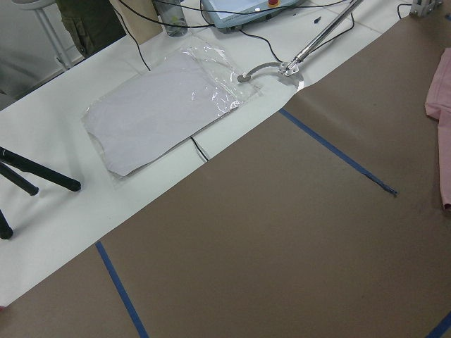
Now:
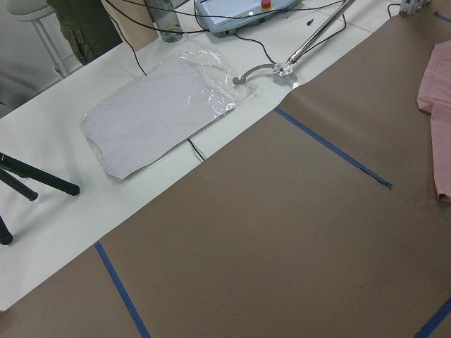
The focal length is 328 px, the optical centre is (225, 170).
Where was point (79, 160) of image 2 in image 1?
[80, 155]
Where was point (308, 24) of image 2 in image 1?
[315, 22]
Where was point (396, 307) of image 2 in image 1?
[398, 317]
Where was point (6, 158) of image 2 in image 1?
[7, 152]
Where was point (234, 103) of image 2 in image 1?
[238, 102]
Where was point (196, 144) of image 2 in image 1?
[200, 142]
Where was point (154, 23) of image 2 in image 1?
[159, 16]
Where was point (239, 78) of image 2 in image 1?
[244, 76]
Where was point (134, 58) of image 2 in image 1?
[137, 52]
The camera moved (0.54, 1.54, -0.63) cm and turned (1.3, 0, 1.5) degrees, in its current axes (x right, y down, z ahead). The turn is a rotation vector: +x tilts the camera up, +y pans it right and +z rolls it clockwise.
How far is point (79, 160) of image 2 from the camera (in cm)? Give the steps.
In image 1: (80, 155)
Lens distortion: small
With the camera's turn undone = (80, 155) rotated by (-1.3, 0, -1.5) degrees = (80, 166)
Parallax in y = 166 - 160 = 6 px, too small to triangulate
Depth ~ 81.8 cm
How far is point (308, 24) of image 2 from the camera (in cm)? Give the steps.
In image 1: (315, 22)
Lens distortion: small
With the camera's turn undone = (315, 22) rotated by (-1.3, 0, -1.5) degrees = (310, 29)
Parallax in y = 29 - 24 = 5 px, too small to triangulate
Depth ~ 92.9 cm
